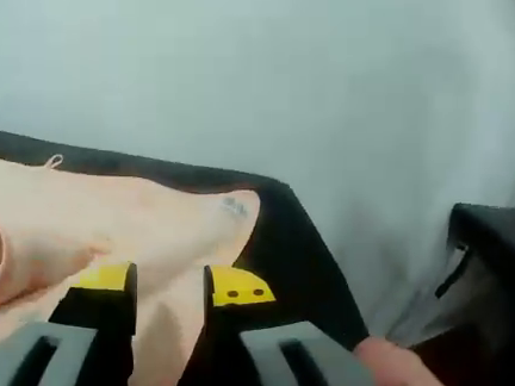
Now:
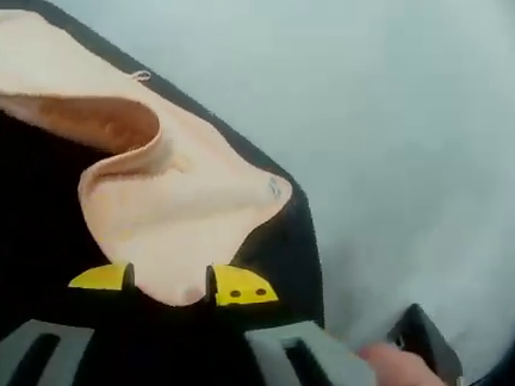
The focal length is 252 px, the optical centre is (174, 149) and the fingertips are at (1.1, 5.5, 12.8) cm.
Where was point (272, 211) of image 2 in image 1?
[244, 235]
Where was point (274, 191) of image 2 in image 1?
[233, 212]
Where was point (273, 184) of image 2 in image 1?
[230, 204]
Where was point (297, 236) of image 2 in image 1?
[286, 230]
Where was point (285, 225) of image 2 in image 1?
[267, 230]
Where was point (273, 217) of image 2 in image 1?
[247, 236]
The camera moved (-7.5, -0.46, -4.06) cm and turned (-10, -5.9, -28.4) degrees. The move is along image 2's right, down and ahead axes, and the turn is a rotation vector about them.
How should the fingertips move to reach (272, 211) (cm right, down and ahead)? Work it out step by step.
Match in image 1: (244, 235)
Lens distortion: too large to triangulate
Depth ≈ 31.3 cm
Right of the camera ≈ 13.2 cm
Down from the camera ≈ 8.4 cm
From the fingertips = (right, down, depth) - fingertips = (13.2, 8.4, 31.3) - (1.1, 5.5, 12.8) = (12.1, 2.9, 18.5) cm
Between the fingers? no
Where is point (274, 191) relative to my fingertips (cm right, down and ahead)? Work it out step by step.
Match in image 1: (233, 212)
Lens distortion: too large to triangulate
Depth ≈ 33.5 cm
Right of the camera ≈ 14.3 cm
Down from the camera ≈ 6.0 cm
From the fingertips = (right, down, depth) - fingertips = (14.3, 6.0, 33.5) - (1.1, 5.5, 12.8) = (13.2, 0.5, 20.7) cm
Between the fingers? no
